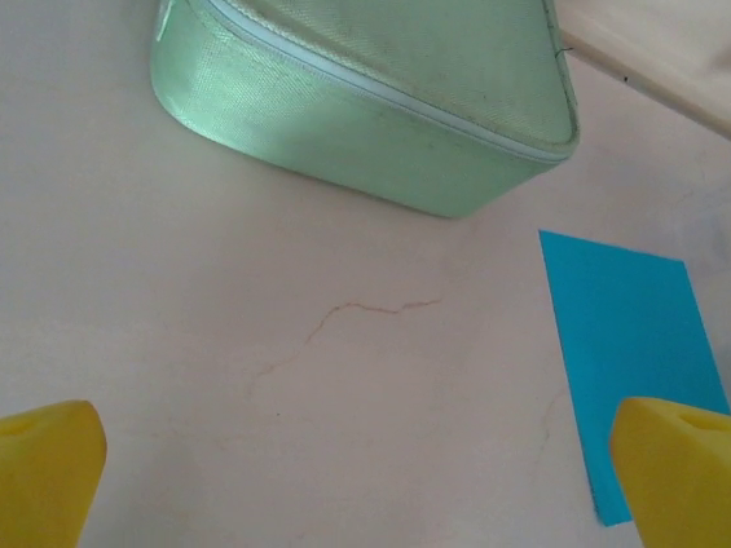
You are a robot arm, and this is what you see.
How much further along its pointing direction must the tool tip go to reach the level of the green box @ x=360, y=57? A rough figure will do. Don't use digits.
Sixteen centimetres.
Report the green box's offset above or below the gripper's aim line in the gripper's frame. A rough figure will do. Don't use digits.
Up five centimetres.
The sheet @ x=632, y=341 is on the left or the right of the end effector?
Right.
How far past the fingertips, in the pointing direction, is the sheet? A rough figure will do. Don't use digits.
Twenty-five centimetres.
